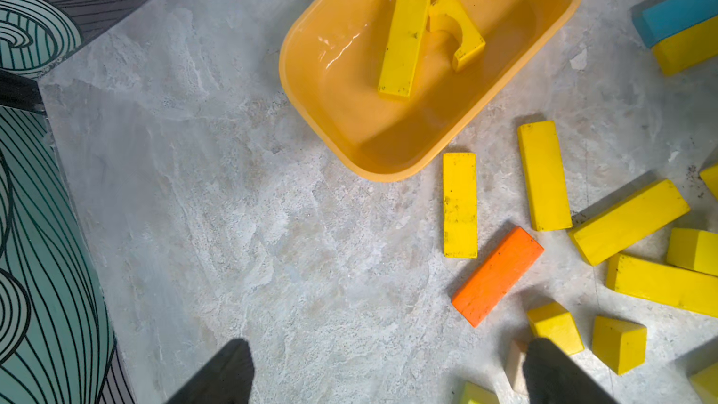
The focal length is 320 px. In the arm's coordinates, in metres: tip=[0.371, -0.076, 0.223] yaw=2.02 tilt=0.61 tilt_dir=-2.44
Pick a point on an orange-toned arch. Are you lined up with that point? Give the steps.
Orange-toned arch: pixel (456, 29)
Going straight down, the gripper lands at: (427, 252)
Offset right in the image ≈ 0.033 m
Offset up in the image ≈ 0.195 m
Image right, in the arm's axes = (cos(yaw), sin(yaw)) = (cos(2.02), sin(2.02)) = (-0.434, 0.901)
Image up, in the arm's axes = (-sin(yaw), cos(yaw)) = (-0.901, -0.434)
Move = offset right * image right + offset up * image up = 0.033 * (-0.434, 0.901) + 0.195 * (-0.901, -0.434) = (-0.190, -0.055) m
Goal = tip + move = (0.371, -0.076) + (-0.190, -0.055) = (0.181, -0.131) m
Distance to move = sqrt((-0.190)^2 + (-0.055)^2) = 0.198 m
Lined up (within 0.02 m)? 0.198 >= 0.02, so no
